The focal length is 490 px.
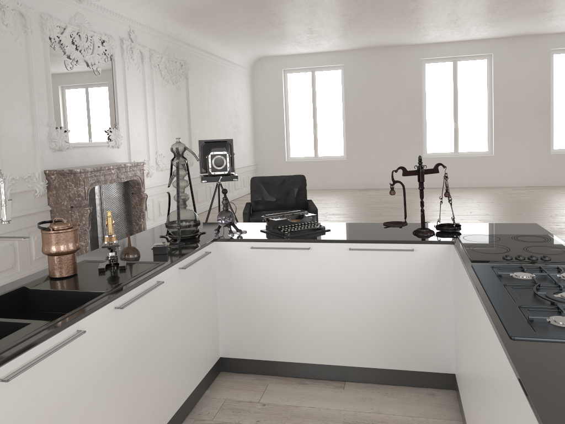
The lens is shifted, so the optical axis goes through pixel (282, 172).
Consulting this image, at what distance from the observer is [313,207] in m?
6.37

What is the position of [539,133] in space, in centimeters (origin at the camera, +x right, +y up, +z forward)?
(655, 100, 1245)

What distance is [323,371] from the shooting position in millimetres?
3032

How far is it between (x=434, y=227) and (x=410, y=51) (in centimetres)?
1084

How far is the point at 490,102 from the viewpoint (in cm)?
1279

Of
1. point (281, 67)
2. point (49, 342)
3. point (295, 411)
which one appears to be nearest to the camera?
point (49, 342)

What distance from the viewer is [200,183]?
33.5 feet

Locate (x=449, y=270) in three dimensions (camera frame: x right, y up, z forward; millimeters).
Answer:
(962, -558, 2801)

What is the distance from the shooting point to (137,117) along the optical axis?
7862 mm

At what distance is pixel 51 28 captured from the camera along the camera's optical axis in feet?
19.4

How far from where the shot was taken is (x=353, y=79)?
44.0 ft

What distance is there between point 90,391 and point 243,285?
1.34m

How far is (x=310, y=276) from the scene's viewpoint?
3.00 metres

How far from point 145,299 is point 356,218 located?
22.3ft

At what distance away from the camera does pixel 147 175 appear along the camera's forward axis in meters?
8.11

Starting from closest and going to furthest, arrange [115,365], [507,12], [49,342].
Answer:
1. [49,342]
2. [115,365]
3. [507,12]

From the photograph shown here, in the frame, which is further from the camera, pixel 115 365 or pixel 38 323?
pixel 115 365

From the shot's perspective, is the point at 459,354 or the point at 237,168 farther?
the point at 237,168

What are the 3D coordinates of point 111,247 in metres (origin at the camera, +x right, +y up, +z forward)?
(-0.85, -0.37, 2.44)

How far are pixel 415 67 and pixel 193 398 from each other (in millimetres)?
11758

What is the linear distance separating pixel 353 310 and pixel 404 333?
1.05 feet

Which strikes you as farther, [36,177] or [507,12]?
[507,12]

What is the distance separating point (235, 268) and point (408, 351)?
1.16m
